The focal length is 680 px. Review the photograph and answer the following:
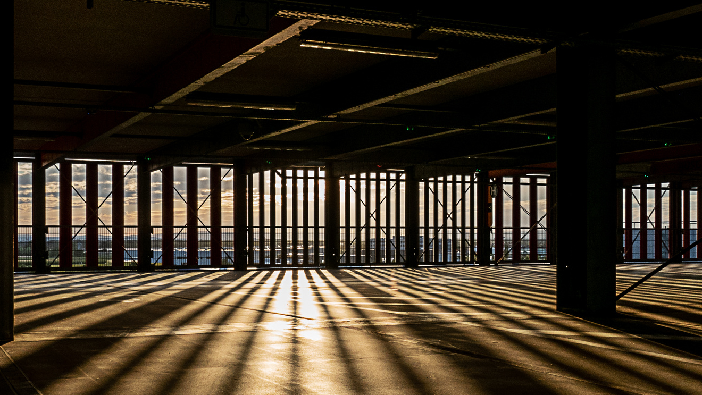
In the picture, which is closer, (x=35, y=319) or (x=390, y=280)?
(x=35, y=319)

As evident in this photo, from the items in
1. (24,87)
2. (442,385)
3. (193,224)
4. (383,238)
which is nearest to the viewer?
(442,385)

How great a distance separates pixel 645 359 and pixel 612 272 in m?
4.35

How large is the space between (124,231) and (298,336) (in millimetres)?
24778

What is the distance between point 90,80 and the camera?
55.5ft

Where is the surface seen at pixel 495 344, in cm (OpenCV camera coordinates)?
(190, 194, 904)

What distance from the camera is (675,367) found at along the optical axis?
7.63 meters

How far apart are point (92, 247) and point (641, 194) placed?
3270cm

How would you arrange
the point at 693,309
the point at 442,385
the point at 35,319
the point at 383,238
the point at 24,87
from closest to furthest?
the point at 442,385 → the point at 35,319 → the point at 693,309 → the point at 24,87 → the point at 383,238

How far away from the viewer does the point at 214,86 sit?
18003 mm

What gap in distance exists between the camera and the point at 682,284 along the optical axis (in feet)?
69.3

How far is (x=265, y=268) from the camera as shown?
106 ft

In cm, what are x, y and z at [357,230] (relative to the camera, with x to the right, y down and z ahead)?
(32, 184, 3736)

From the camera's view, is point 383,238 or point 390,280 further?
point 383,238

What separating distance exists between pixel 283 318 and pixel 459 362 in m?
4.78

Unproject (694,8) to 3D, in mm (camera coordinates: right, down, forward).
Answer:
(5095, -2805, 10496)

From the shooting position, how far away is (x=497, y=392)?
627 cm

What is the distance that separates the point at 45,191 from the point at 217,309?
19.1 meters

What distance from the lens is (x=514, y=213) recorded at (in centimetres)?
4114

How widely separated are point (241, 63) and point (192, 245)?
2262cm

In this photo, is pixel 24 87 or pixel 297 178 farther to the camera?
pixel 297 178

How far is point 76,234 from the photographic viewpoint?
30830 mm

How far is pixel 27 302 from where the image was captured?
14.6 metres
